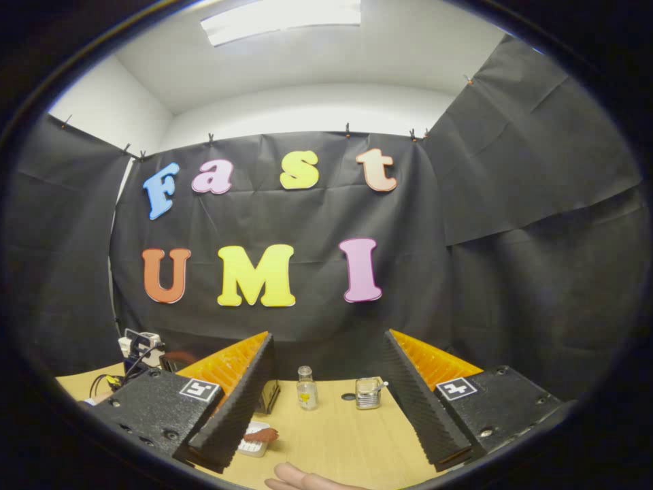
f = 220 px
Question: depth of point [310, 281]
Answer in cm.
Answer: 91.4 cm

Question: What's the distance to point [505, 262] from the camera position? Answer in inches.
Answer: 22.5 in

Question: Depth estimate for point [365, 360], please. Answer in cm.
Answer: 84.0 cm

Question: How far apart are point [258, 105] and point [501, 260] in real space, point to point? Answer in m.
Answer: 1.886 m

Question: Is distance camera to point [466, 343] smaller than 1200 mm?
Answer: yes

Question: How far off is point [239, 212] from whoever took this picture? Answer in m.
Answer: 0.972 m

